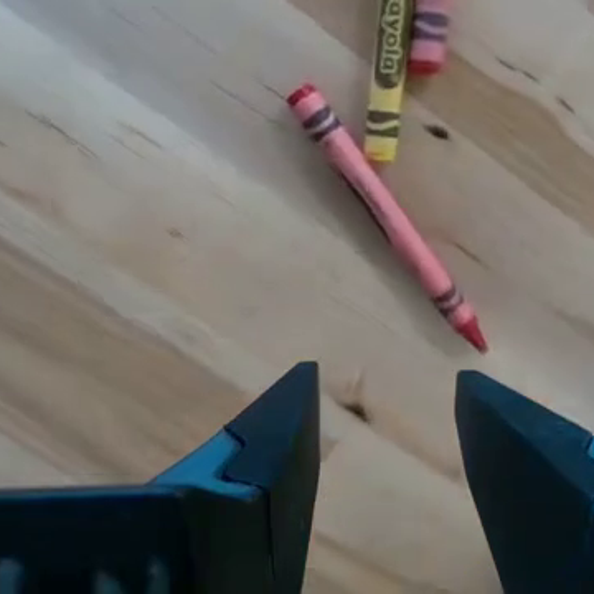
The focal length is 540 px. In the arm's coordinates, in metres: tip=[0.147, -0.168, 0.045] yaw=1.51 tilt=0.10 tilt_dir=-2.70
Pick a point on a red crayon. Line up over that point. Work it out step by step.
Red crayon: pixel (311, 108)
Going straight down, the gripper lands at: (395, 306)
Offset right in the picture ≈ -0.024 m
Offset up in the picture ≈ 0.058 m
Picture right, in the arm's axes = (cos(yaw), sin(yaw)) = (cos(1.51), sin(1.51)) = (0.061, 0.998)
Picture up, in the arm's axes = (-sin(yaw), cos(yaw)) = (-0.998, 0.061)
Move = offset right × picture right + offset up × picture up = -0.024 × (0.061, 0.998) + 0.058 × (-0.998, 0.061) = (-0.059, -0.020) m
Target = tip + move = (0.147, -0.168) + (-0.059, -0.020) = (0.088, -0.188) m
Distance to move = √((-0.059)² + (-0.020)²) = 0.062 m
Lined up already (within 0.02 m)? 0.062 ≥ 0.02, so no
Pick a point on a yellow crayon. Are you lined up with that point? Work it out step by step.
Yellow crayon: pixel (386, 68)
Going straight down, the gripper lands at: (395, 306)
Offset right in the picture ≈ -0.003 m
Offset up in the picture ≈ 0.067 m
Picture right, in the arm's axes = (cos(yaw), sin(yaw)) = (cos(1.51), sin(1.51)) = (0.061, 0.998)
Picture up, in the arm's axes = (-sin(yaw), cos(yaw)) = (-0.998, 0.061)
Move = offset right × picture right + offset up × picture up = -0.003 × (0.061, 0.998) + 0.067 × (-0.998, 0.061) = (-0.067, 0.001) m
Target = tip + move = (0.147, -0.168) + (-0.067, 0.001) = (0.080, -0.167) m
Distance to move = √((-0.067)² + 0.001²) = 0.067 m
Lined up (within 0.02 m)? 0.067 ≥ 0.02, so no
